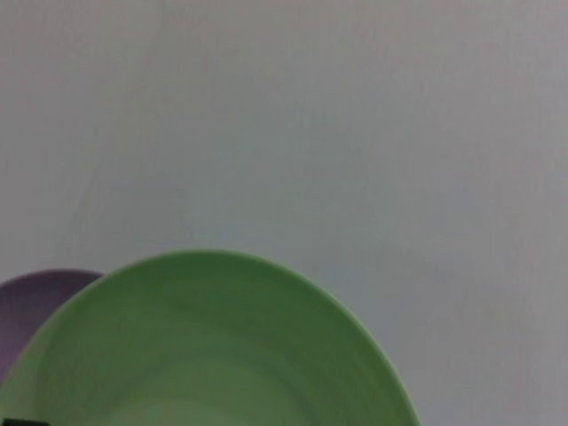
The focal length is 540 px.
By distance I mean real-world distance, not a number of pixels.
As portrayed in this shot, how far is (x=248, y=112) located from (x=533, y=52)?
31.0 centimetres

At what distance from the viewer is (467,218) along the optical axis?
546mm

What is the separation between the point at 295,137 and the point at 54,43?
292 millimetres

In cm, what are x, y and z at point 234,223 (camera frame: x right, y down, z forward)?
(-5.8, 0.9, 55.9)

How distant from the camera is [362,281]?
21.35 inches

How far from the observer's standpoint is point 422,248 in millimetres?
544

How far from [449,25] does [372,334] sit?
34.3cm

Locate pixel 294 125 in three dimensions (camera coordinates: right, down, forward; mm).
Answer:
(4, -96, 578)

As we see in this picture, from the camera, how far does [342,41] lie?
1.953ft

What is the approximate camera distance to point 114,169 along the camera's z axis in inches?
22.70

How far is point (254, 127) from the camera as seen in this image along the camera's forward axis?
0.580 metres

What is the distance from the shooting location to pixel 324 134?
1.884ft

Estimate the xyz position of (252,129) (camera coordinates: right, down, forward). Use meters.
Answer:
(-0.041, -0.092, 0.580)

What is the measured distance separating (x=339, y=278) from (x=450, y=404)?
156mm

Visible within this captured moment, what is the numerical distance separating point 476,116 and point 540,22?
0.129 m

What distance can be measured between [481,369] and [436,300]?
0.075 m

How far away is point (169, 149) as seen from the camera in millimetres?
580

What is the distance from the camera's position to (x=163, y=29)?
609 mm
